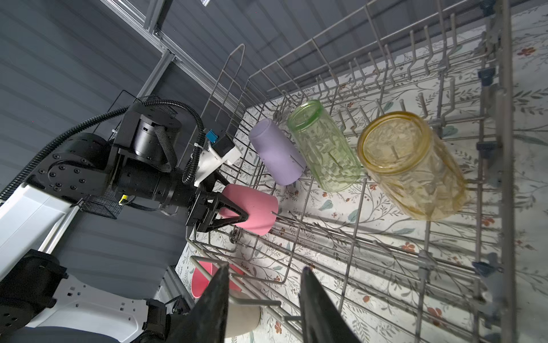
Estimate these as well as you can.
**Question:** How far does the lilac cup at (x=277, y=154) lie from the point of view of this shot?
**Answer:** It's 39 cm away.

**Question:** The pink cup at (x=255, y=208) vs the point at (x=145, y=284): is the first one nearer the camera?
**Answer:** yes

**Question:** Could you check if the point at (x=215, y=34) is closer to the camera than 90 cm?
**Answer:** yes

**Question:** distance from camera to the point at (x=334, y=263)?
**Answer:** Roughly 34 cm.

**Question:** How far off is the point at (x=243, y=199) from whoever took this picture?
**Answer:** Roughly 36 cm.

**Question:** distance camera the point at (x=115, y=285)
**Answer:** Somewhere near 69 cm.

